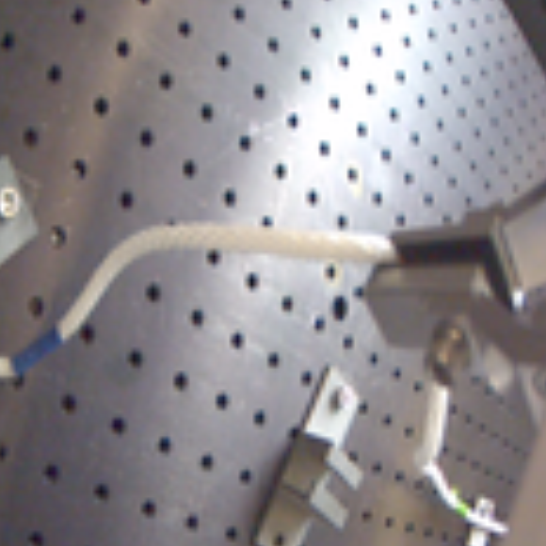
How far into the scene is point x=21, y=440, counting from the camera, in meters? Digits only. 0.190
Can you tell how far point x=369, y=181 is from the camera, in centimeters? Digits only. 31.5
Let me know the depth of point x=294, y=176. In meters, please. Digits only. 0.279
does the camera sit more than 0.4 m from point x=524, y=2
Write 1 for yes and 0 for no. 1
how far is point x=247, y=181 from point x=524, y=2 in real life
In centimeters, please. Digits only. 102.4
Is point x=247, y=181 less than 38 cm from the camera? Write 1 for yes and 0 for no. 1
